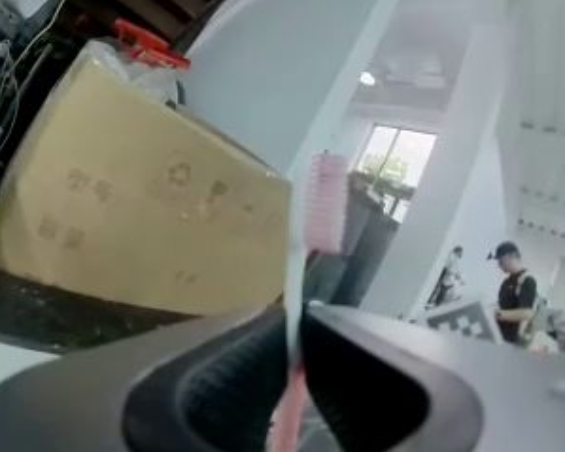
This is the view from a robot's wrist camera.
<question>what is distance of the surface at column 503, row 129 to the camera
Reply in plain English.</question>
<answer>From the lens, the surface at column 503, row 129 is about 249.3 centimeters away.</answer>
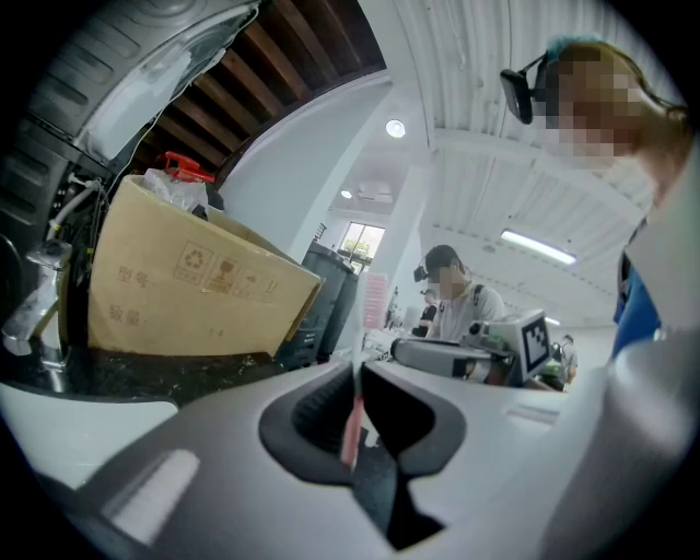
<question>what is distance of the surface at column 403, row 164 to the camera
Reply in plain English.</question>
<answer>From the lens, the surface at column 403, row 164 is about 205.1 centimeters away.</answer>
